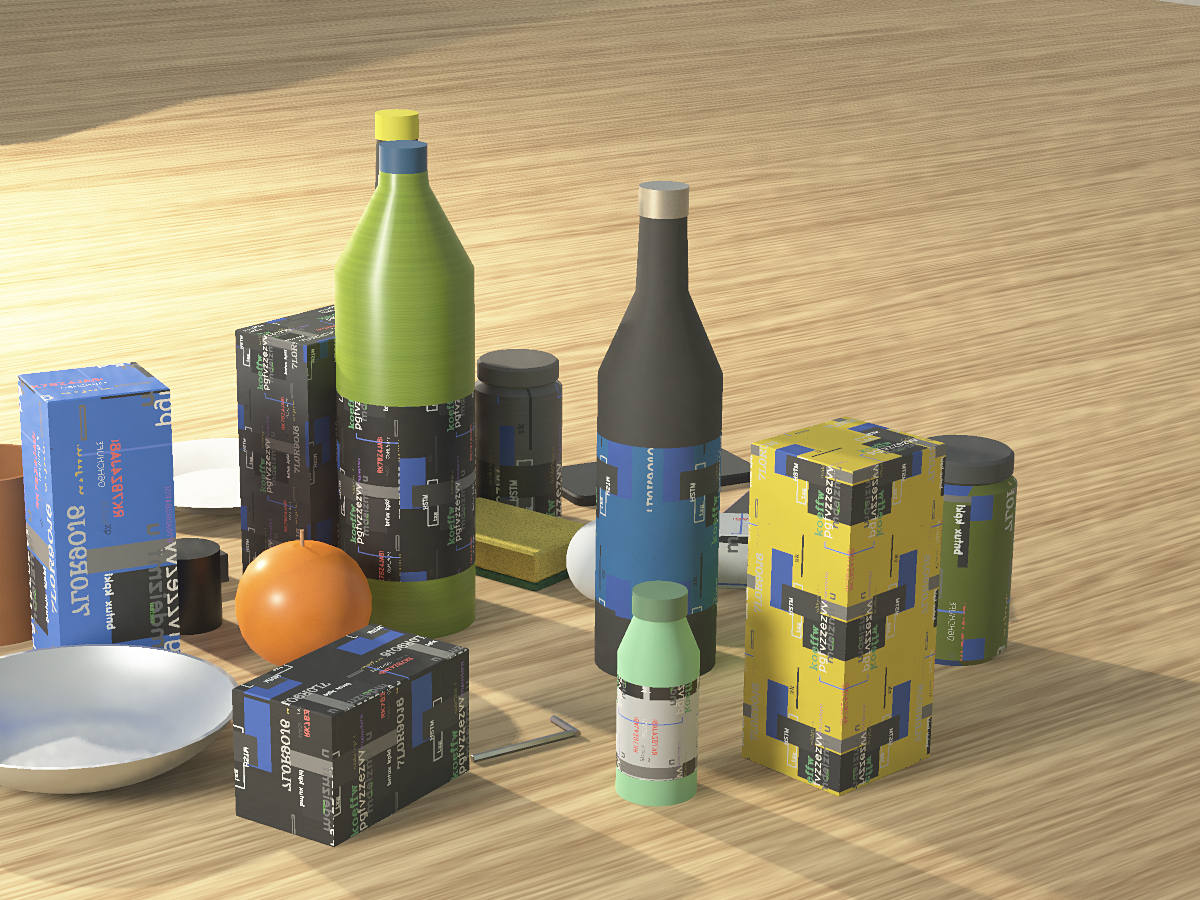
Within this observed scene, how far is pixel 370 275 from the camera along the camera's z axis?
5.112 feet

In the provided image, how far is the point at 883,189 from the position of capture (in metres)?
3.071

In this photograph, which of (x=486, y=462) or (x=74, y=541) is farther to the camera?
(x=486, y=462)

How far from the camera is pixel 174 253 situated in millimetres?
2689

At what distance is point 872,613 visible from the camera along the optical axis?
138.6cm

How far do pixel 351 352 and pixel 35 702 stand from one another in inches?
11.32

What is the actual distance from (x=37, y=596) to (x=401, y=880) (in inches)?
14.49

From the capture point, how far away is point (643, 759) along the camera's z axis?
1382 mm

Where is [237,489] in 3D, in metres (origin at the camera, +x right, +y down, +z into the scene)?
(-0.271, 0.030, 1.904)

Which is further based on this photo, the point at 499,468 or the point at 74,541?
the point at 499,468

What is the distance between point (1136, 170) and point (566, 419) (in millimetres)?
1349

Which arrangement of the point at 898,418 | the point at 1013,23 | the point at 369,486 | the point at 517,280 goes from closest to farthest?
the point at 369,486
the point at 898,418
the point at 517,280
the point at 1013,23

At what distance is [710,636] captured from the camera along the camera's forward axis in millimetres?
1571

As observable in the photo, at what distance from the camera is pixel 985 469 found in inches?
61.09

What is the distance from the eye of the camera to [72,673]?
4.929 feet

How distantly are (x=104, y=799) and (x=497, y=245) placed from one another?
56.16 inches

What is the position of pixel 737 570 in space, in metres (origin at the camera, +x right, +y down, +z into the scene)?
(0.093, 0.081, 1.715)
